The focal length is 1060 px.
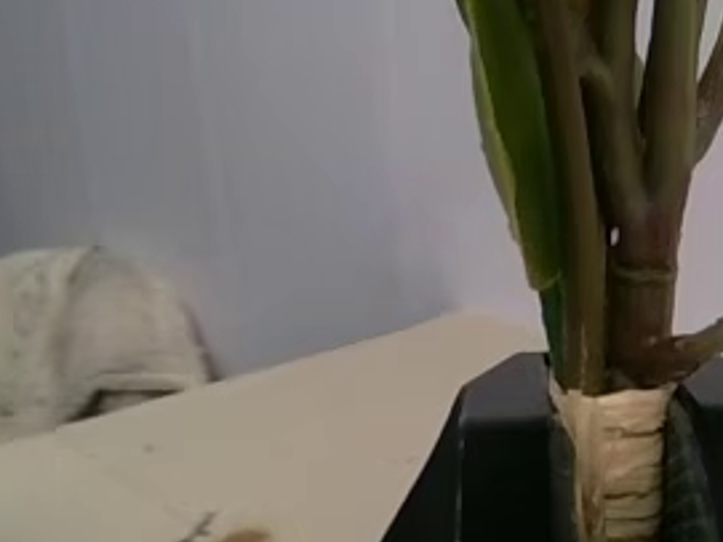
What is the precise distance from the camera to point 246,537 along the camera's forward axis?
1.858 ft

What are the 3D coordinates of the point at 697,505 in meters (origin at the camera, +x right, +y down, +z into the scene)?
(0.022, 0.016, 0.068)

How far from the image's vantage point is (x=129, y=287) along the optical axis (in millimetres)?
1250

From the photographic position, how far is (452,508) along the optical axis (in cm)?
6.9

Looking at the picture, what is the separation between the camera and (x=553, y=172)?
7.6 centimetres

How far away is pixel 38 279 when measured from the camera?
4.035 ft

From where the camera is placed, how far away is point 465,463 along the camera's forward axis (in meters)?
0.07

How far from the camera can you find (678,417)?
7.5 cm

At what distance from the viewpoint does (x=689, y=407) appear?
0.07 metres

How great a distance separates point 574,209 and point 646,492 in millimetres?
23

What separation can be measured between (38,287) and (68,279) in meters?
0.03

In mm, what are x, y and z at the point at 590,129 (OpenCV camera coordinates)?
(17, -10, 76)

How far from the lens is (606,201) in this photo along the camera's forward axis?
0.08 metres

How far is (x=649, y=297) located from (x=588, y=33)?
0.067 ft

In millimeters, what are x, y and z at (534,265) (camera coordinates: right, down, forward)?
(13, 0, 80)
